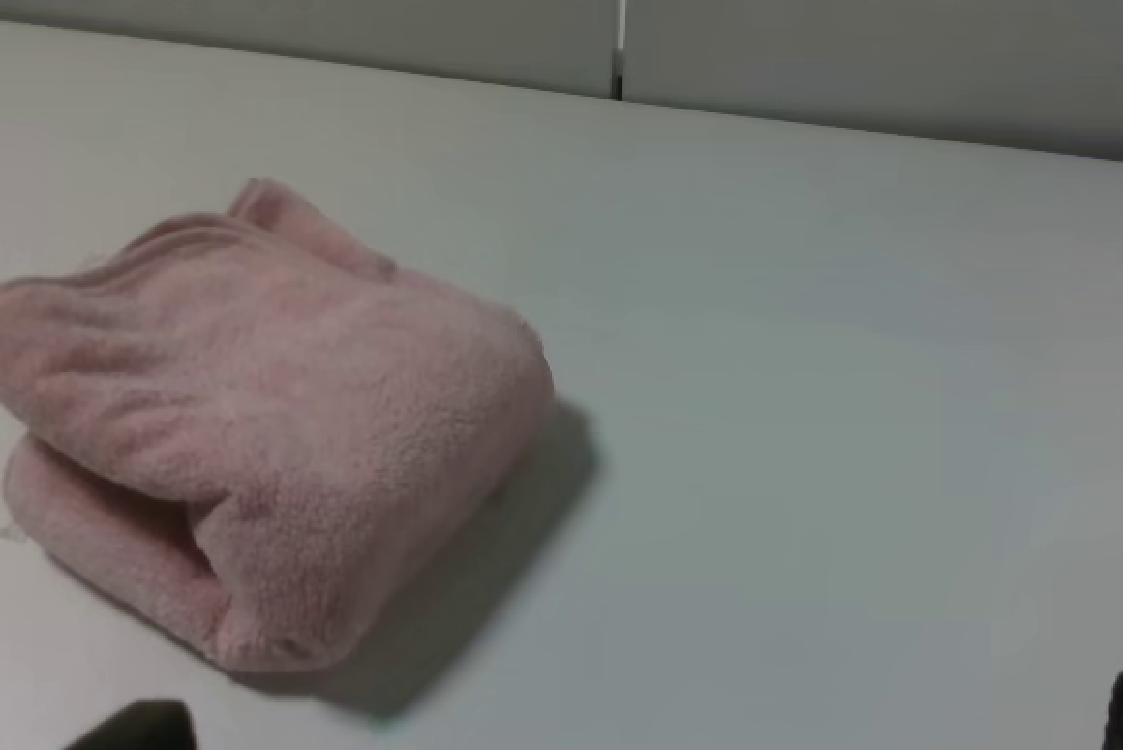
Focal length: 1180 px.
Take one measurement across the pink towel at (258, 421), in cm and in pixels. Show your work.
True size ≈ 17.9 cm
Edges: (32, 277), (447, 542)
Size in pixels = √((447 - 32)² + (542 - 277)²) = 492 px
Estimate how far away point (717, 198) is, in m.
0.626
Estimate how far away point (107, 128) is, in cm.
64.3
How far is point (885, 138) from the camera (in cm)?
67.8
